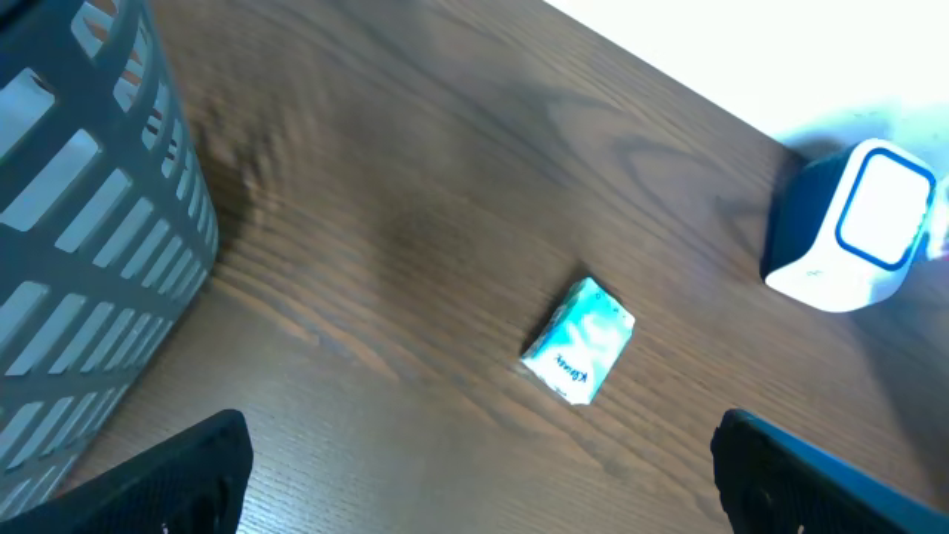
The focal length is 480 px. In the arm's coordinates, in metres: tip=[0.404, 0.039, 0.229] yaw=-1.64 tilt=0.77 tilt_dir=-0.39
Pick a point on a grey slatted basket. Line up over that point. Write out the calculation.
Grey slatted basket: pixel (107, 209)
Where the gripper would land: (371, 410)
Gap right in the picture ~ -0.116 m
Gap up in the picture ~ 0.077 m
Picture right, in the arm's axes = (cos(yaw), sin(yaw)) = (cos(-1.64), sin(-1.64)) = (-0.069, -0.998)
Picture up, in the arm's axes = (-sin(yaw), cos(yaw)) = (0.998, -0.069)
Move = gap right * picture right + gap up * picture up = -0.116 * (-0.069, -0.998) + 0.077 * (0.998, -0.069) = (0.085, 0.110) m
Goal = tip + move = (0.404, 0.039) + (0.085, 0.110) = (0.489, 0.149) m
Length of the move = sqrt(0.085**2 + 0.110**2) = 0.139 m
Lined up before moving (within 0.02 m)? 0.139 >= 0.02, so no
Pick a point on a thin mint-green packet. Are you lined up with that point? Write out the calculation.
Thin mint-green packet: pixel (571, 356)
Where the gripper would land: (371, 410)
Gap right in the picture ~ 0.129 m
Gap up in the picture ~ 0.036 m
Picture right, in the arm's axes = (cos(yaw), sin(yaw)) = (cos(-1.64), sin(-1.64)) = (-0.069, -0.998)
Picture up, in the arm's axes = (-sin(yaw), cos(yaw)) = (0.998, -0.069)
Move = gap right * picture right + gap up * picture up = 0.129 * (-0.069, -0.998) + 0.036 * (0.998, -0.069) = (0.027, -0.131) m
Goal = tip + move = (0.404, 0.039) + (0.027, -0.131) = (0.431, -0.092) m
Length of the move = sqrt(0.027**2 + (-0.131)**2) = 0.134 m
Lined up (within 0.02 m)? 0.134 >= 0.02, so no
